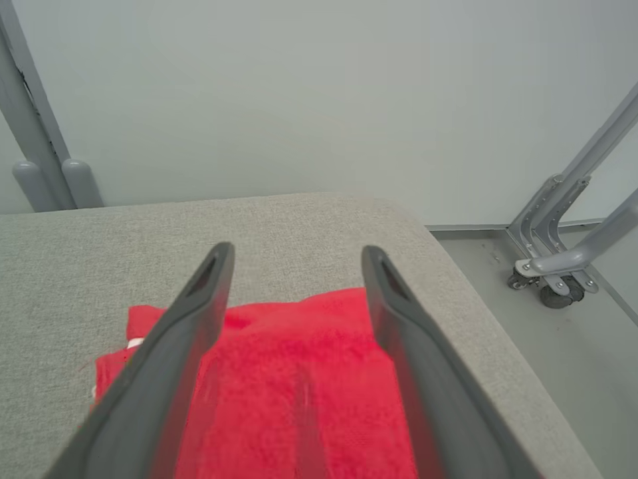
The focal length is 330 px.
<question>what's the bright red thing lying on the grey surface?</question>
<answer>a piece of red cloth</answer>
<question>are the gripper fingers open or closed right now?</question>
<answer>open</answer>
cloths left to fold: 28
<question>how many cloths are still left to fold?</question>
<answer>28 cloths</answer>
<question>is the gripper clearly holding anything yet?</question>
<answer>no, nothing clearly held</answer>
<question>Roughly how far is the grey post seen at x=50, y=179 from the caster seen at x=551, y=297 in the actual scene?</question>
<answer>Roughly 100 cm.</answer>
